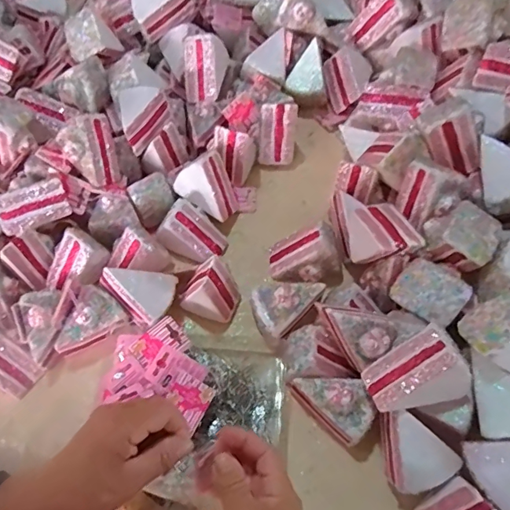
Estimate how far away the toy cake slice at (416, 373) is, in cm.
45.3
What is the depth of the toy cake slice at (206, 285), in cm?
56.3
